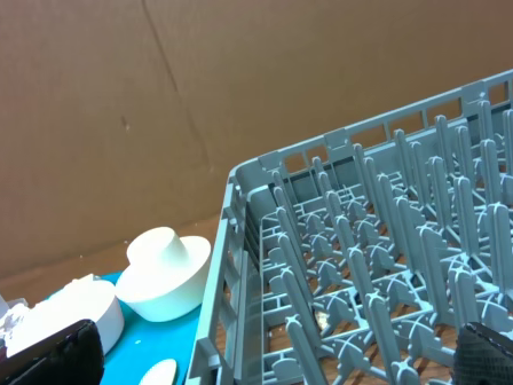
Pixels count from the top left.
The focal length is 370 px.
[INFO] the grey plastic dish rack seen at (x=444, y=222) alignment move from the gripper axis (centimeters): 17.0 to the right, then 10.4 down
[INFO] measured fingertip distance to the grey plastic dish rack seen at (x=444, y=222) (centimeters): 33.4
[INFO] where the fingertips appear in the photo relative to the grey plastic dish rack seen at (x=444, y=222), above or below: below
